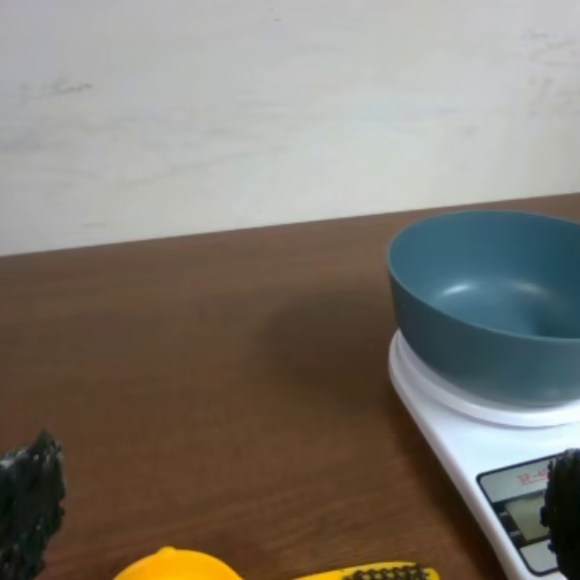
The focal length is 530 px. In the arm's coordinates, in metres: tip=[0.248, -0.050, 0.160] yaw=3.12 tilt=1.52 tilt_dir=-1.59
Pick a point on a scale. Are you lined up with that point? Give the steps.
Scale: pixel (497, 442)
Spot straight below the gripper: below the image
Error right in the image: about 0.103 m
Error up in the image: about 0.154 m
Image right, in the arm's axes = (cos(yaw), sin(yaw)) = (cos(3.12), sin(3.12)) = (-1.000, 0.022)
Image up, in the arm's axes = (-sin(yaw), cos(yaw)) = (-0.022, -1.000)
Move = error right * image right + error up * image up = 0.103 * (-1.000, 0.022) + 0.154 * (-0.022, -1.000) = (-0.106, -0.152) m
Target = tip + move = (0.248, -0.050) + (-0.106, -0.152) = (0.142, -0.202) m
Distance to move = sqrt((-0.106)^2 + (-0.152)^2) = 0.185 m
Lined up (within 0.02 m)? 0.185 >= 0.02, so no
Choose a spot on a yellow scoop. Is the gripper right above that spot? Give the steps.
Yellow scoop: pixel (178, 558)
Spot straight below the gripper: below the image
Error right in the image: about -0.062 m
Error up in the image: about 0.075 m
Image right, in the arm's axes = (cos(yaw), sin(yaw)) = (cos(3.12), sin(3.12)) = (-1.000, 0.022)
Image up, in the arm's axes = (-sin(yaw), cos(yaw)) = (-0.022, -1.000)
Move = error right * image right + error up * image up = -0.062 * (-1.000, 0.022) + 0.075 * (-0.022, -1.000) = (0.060, -0.076) m
Target = tip + move = (0.248, -0.050) + (0.060, -0.076) = (0.308, -0.126) m
Distance to move = sqrt(0.060^2 + (-0.076)^2) = 0.097 m
Lined up (within 0.02 m)? 0.097 >= 0.02, so no
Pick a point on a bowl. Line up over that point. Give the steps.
Bowl: pixel (535, 300)
Spot straight below the gripper: below the image
Error right in the image: about 0.162 m
Error up in the image: about 0.270 m
Image right, in the arm's axes = (cos(yaw), sin(yaw)) = (cos(3.12), sin(3.12)) = (-1.000, 0.022)
Image up, in the arm's axes = (-sin(yaw), cos(yaw)) = (-0.022, -1.000)
Move = error right * image right + error up * image up = 0.162 * (-1.000, 0.022) + 0.270 * (-0.022, -1.000) = (-0.168, -0.266) m
Target = tip + move = (0.248, -0.050) + (-0.168, -0.266) = (0.080, -0.316) m
Distance to move = sqrt((-0.168)^2 + (-0.266)^2) = 0.315 m
Lined up before the move (within 0.02 m)? 0.315 >= 0.02, so no
